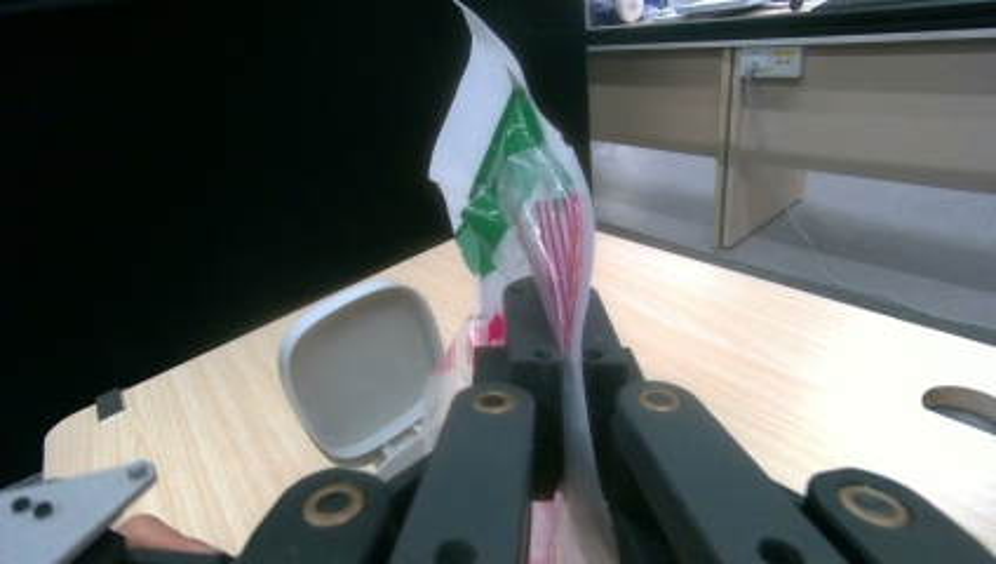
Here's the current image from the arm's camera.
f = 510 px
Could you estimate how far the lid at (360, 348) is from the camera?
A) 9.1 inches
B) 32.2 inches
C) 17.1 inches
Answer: A
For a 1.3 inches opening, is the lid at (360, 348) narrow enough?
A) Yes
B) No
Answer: B
